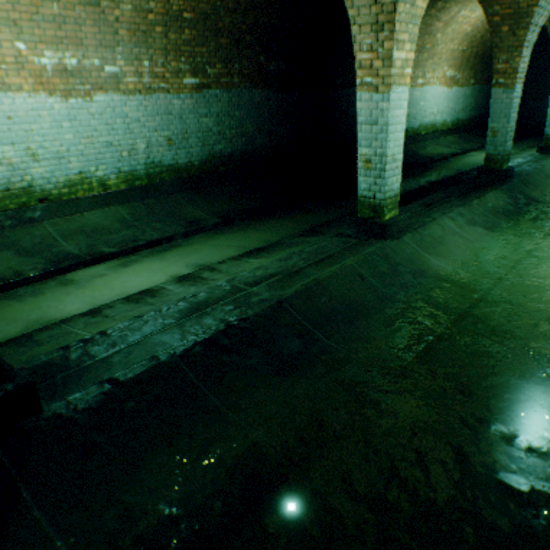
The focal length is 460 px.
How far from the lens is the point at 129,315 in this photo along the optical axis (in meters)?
5.00

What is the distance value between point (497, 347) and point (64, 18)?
759 cm

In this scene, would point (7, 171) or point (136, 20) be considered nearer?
point (7, 171)

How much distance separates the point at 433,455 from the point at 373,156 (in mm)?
3950

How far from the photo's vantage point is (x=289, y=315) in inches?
172

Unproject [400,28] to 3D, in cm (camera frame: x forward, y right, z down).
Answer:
(523, 144, -280)

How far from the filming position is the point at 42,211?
7738 mm

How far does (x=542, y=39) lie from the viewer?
66.6 feet

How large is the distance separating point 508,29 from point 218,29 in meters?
5.57

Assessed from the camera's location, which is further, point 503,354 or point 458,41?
point 458,41

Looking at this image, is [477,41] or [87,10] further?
[477,41]

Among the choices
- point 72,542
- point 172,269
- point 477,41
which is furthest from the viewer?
point 477,41

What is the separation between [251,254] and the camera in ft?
22.3

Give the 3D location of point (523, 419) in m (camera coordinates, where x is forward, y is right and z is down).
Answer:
(3.36, 1.91, 1.11)

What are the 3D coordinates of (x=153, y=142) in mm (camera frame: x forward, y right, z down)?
(9020, -2249, -2481)

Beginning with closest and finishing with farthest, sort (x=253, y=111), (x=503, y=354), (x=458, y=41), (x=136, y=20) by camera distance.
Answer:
1. (x=503, y=354)
2. (x=136, y=20)
3. (x=253, y=111)
4. (x=458, y=41)

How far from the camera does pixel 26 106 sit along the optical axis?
7.34 m

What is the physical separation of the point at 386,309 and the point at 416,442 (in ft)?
5.91

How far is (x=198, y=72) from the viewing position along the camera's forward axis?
9.37 m

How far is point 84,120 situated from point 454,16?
42.1ft

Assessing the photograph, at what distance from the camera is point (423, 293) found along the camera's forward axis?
518 cm

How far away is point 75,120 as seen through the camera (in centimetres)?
791

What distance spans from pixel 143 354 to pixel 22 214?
5.05 m
